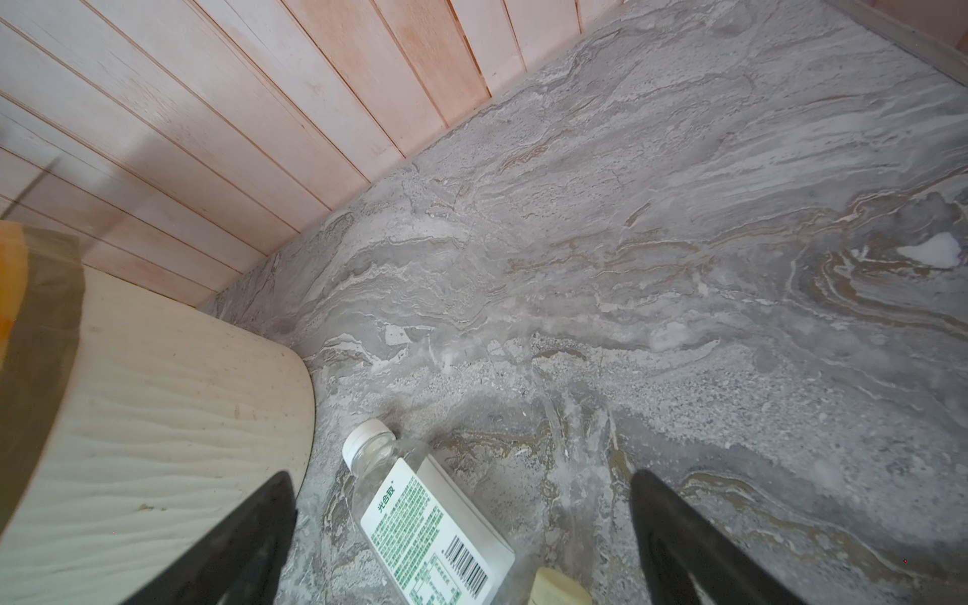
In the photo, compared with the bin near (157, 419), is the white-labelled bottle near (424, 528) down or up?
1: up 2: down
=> 2
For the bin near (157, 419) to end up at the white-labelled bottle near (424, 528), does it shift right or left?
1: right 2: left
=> 1
